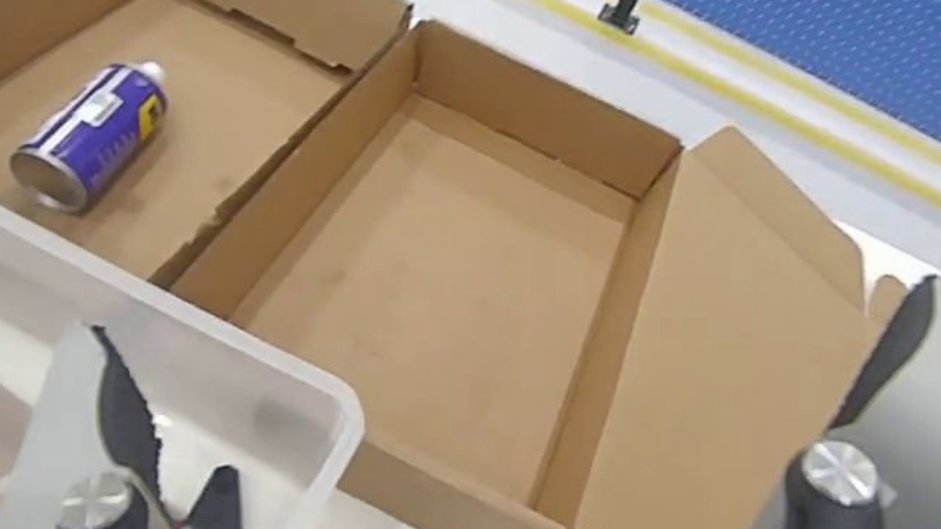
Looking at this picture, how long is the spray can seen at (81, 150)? 104 millimeters.
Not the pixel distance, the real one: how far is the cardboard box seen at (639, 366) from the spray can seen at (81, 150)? 328 millimeters.
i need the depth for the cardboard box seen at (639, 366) 367 millimeters.
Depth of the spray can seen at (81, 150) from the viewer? 379 millimeters.
